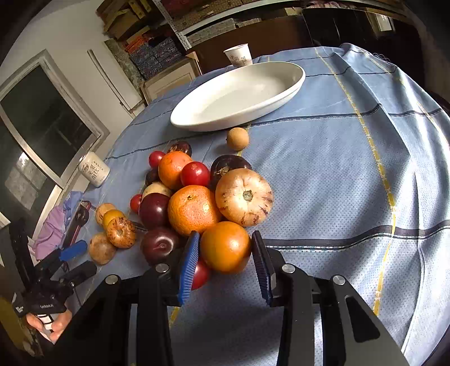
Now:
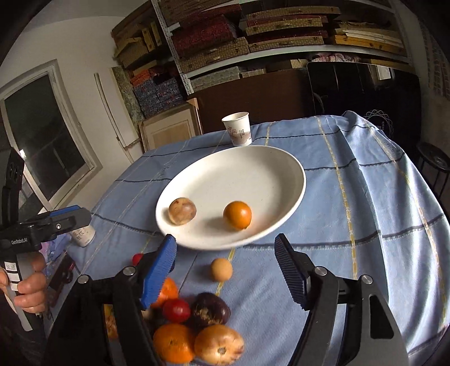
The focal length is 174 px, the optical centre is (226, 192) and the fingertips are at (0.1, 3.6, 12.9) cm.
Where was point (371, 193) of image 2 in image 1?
[367, 84]
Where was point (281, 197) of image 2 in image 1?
[285, 88]
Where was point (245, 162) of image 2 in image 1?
[249, 77]
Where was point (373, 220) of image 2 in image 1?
[373, 98]
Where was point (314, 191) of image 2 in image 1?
[315, 86]
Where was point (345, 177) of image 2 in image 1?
[343, 79]
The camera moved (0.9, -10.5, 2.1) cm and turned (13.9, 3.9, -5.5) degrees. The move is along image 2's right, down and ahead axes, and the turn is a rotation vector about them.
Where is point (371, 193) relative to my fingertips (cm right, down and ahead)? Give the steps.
In image 1: (367, 84)
Lens distortion: too large to triangulate
Depth by eye ≈ 19.0 cm
Right of the camera ≈ 21.4 cm
Down from the camera ≈ 0.2 cm
Offset = (right, down, depth) - fingertips = (21.4, 0.2, 19.0) - (0.1, 3.6, 12.9) = (21.3, -3.4, 6.1) cm
Between the fingers? no
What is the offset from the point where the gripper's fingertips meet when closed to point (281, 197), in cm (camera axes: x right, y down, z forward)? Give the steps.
In image 1: (285, 88)
Lens distortion: too large to triangulate
Depth by eye ≈ 26.0 cm
Right of the camera ≈ 8.5 cm
Down from the camera ≈ 0.8 cm
Offset = (right, down, depth) - fingertips = (8.5, 0.8, 26.0) - (0.1, 3.6, 12.9) = (8.4, -2.8, 13.1) cm
Between the fingers? no
